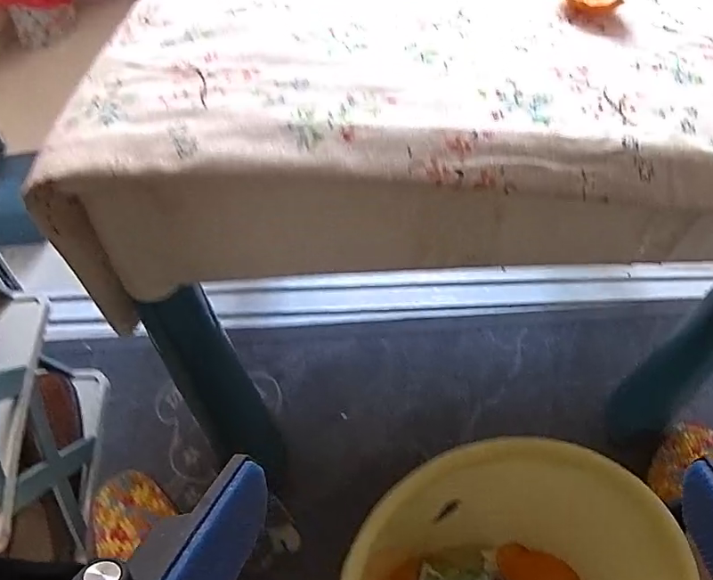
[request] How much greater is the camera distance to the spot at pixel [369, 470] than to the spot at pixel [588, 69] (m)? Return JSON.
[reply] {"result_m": 0.299}
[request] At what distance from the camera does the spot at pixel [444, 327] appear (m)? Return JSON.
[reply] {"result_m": 0.667}
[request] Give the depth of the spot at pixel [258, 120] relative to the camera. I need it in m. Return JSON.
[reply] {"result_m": 0.225}
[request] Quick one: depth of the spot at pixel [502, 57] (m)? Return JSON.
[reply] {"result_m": 0.267}
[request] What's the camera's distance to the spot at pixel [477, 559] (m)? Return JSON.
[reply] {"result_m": 0.465}
